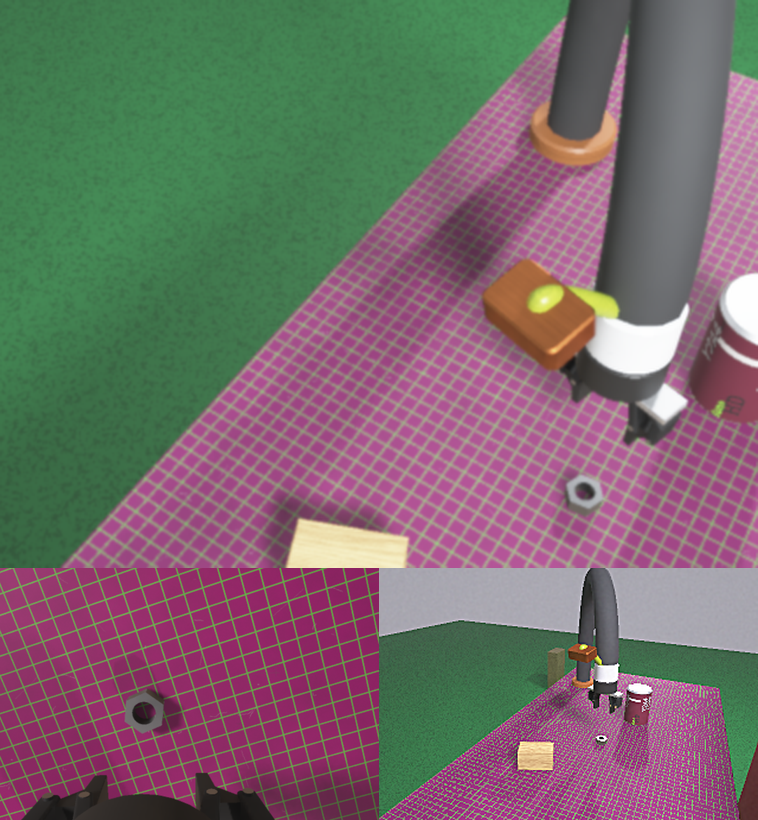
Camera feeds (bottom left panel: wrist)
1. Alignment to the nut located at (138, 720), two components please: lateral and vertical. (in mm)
Left by 13 mm / up by 10 mm.
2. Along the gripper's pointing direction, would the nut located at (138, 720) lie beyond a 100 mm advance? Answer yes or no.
No.
